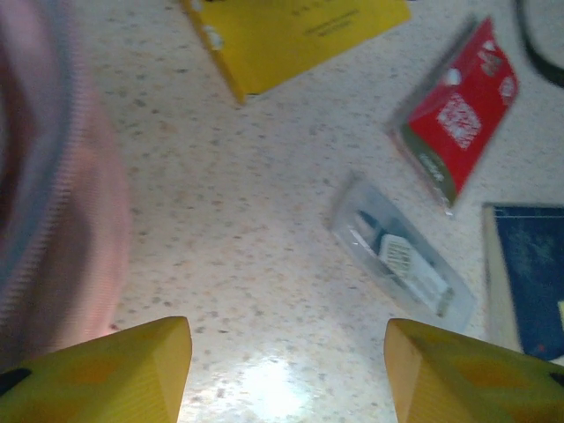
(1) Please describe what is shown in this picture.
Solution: The picture shows a pale speckled surface, viewed between two yellow gripper fingers, on which lie a red packet, a clear packet with a label, a dark blue book-like item, part of a yellow item and a pink fabric item with a greyish edge.
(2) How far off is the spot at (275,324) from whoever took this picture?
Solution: The camera is 0.19 m from the spot at (275,324).
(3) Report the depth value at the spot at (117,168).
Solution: The spot at (117,168) sits about 0.16 m away.
